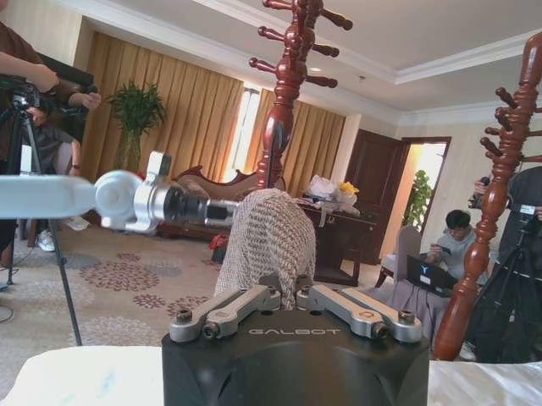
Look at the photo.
closer: the point at <129, 282> or the point at <393, 170>: the point at <129, 282>
the point at <357, 149> camera depth: 508cm
the point at <207, 46> z-depth: 432cm
the point at <403, 154> distance to camera: 517cm
depth at the point at <383, 96>: 474cm
the point at <339, 102> camera range: 502cm
